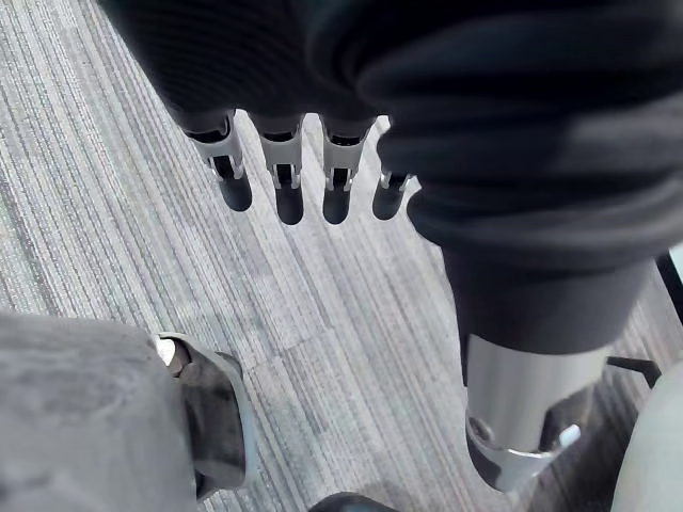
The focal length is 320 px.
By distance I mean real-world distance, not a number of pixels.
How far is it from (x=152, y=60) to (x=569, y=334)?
0.096 m

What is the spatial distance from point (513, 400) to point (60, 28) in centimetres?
58.5

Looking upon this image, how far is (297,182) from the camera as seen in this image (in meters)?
0.147

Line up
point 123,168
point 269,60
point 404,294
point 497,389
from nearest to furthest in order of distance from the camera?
point 269,60 < point 497,389 < point 123,168 < point 404,294

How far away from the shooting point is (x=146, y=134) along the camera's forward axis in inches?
15.65

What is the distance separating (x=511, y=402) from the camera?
81 millimetres

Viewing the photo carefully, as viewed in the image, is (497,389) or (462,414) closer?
(497,389)

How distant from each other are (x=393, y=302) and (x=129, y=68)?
48.1 centimetres

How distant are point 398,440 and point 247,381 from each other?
23.9cm

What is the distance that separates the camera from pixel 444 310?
573 millimetres

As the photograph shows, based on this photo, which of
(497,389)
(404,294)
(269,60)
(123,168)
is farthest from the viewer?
(404,294)

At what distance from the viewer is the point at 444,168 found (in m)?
0.051

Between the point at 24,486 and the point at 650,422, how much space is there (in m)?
0.785

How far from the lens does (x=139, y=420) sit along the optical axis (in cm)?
12.0

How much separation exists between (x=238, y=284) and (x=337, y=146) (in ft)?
1.110

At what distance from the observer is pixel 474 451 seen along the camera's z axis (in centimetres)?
9.9

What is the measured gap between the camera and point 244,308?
0.406m

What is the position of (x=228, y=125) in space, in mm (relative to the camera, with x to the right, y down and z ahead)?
(-37, -43, 97)

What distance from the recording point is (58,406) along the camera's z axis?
3.99 inches

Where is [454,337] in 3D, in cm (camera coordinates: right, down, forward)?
(18.4, 12.7, 57.0)

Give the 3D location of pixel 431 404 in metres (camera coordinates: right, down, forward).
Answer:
(0.129, 0.220, 0.510)

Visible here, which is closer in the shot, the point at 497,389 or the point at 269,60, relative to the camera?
the point at 269,60

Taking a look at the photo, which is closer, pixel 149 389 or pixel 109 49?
pixel 149 389
